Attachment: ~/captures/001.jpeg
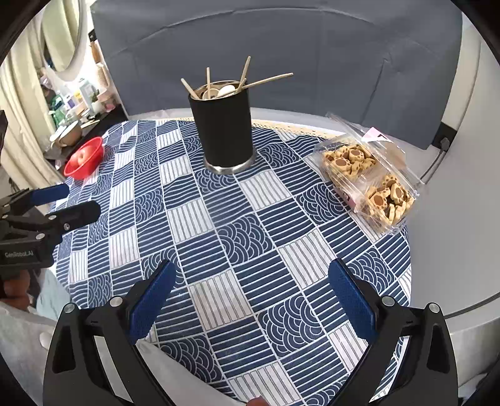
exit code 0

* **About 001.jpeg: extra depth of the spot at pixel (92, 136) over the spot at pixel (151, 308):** 0.469 m
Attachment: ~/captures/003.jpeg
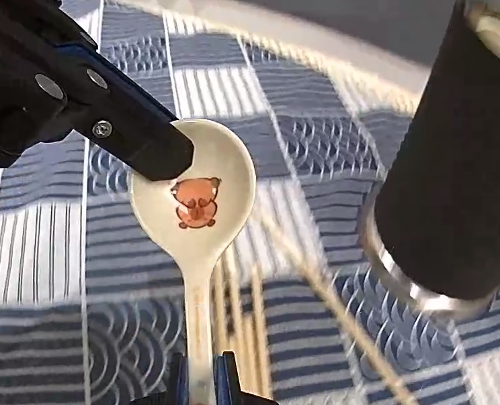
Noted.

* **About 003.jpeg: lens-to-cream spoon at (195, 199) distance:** 0.137 m
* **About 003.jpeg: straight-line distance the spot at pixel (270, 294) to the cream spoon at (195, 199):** 0.116 m
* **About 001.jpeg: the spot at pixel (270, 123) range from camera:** 0.475 m
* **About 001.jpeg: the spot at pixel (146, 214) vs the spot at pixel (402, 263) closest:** the spot at pixel (402, 263)
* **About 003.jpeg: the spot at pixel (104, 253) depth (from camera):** 0.243 m
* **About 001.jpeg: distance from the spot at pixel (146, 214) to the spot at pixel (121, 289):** 0.155 m
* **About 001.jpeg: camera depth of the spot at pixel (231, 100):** 0.266 m
